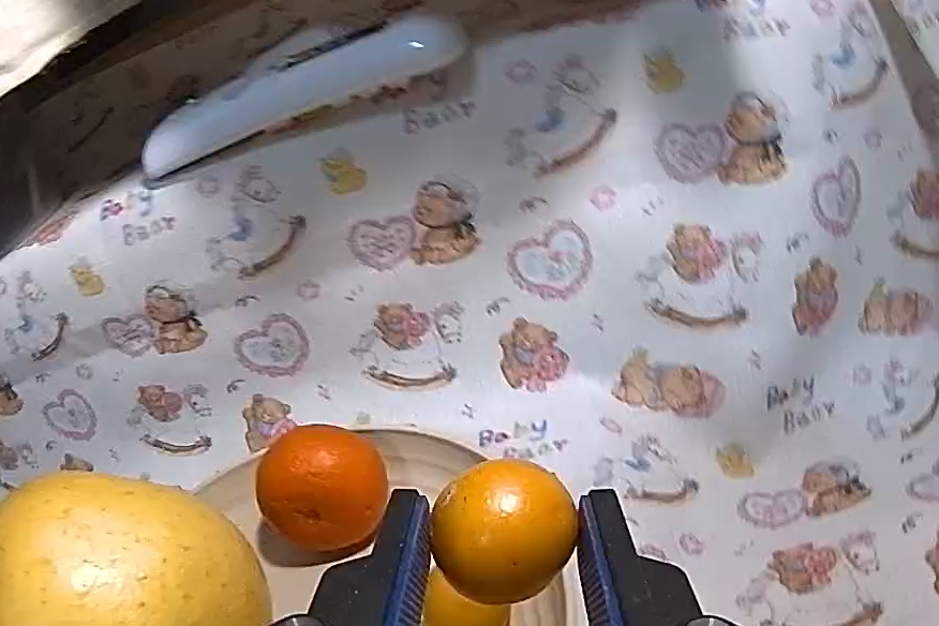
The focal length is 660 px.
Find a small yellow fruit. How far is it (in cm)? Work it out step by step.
Position in the image: (505, 522)
Edge pixels: (446, 574), (561, 484)
Apparent span = √((561 - 446)² + (574 - 484)²) = 146 px
Physical span ≈ 2.6 cm
Depth = focal length · physical span / apparent span = 660 · 2.6 / 146 = 11.8 cm
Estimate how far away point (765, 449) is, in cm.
26.6
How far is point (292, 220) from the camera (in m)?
0.253
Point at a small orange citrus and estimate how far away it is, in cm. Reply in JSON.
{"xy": [321, 483], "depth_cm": 22.0}
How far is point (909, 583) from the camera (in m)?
0.173
